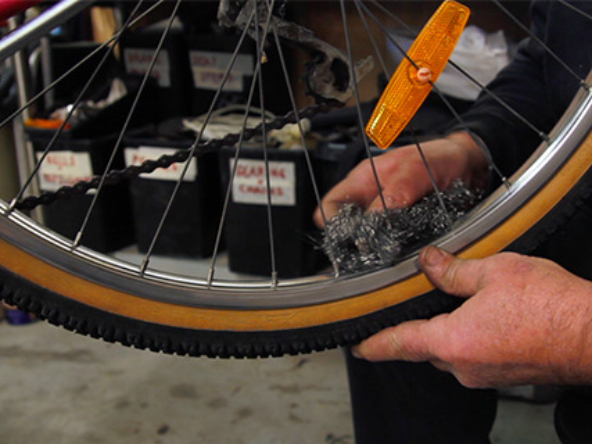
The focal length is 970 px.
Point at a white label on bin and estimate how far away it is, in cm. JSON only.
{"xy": [160, 172], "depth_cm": 141.3}
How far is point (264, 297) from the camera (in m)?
0.73
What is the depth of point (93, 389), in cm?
125.9
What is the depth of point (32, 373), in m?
1.30
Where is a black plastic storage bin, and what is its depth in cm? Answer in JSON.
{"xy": [187, 201], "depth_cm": 143.9}
